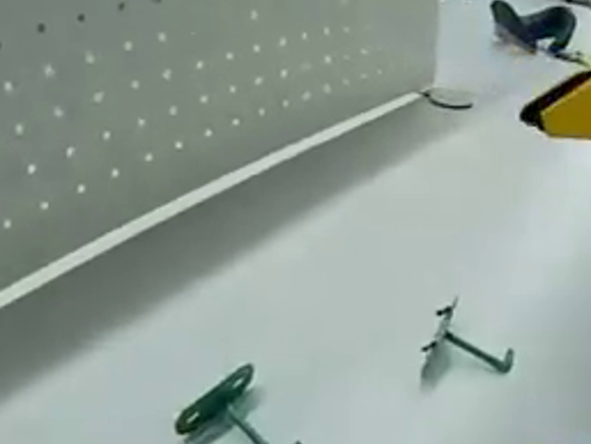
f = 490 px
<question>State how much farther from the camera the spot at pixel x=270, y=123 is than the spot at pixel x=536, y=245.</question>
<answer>Roughly 8.7 centimeters</answer>
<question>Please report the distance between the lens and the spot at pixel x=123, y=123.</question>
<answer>Roughly 28.9 centimeters</answer>
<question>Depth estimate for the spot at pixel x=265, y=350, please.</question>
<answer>Roughly 23.5 centimeters</answer>
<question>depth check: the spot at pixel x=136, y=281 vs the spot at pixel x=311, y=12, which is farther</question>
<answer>The spot at pixel x=311, y=12</answer>
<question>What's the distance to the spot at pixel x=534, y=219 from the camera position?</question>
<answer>Roughly 32.2 centimeters</answer>
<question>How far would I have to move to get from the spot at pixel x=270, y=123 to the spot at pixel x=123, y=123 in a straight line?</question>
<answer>Roughly 13.0 centimeters</answer>
